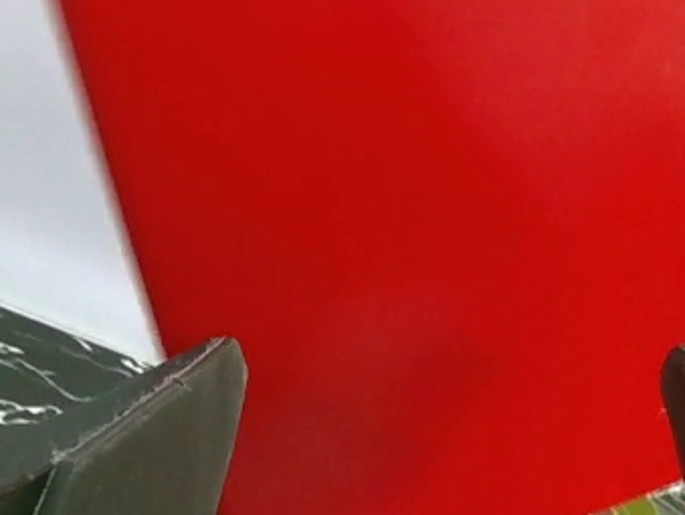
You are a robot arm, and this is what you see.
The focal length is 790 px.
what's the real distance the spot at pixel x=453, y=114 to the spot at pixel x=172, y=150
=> about 5.3 centimetres
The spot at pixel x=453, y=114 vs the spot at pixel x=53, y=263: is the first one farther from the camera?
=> no
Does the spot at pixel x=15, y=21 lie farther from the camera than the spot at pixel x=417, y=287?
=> yes
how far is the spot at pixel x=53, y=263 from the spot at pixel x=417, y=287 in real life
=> about 70.5 centimetres
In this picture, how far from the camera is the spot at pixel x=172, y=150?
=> about 14.5 centimetres
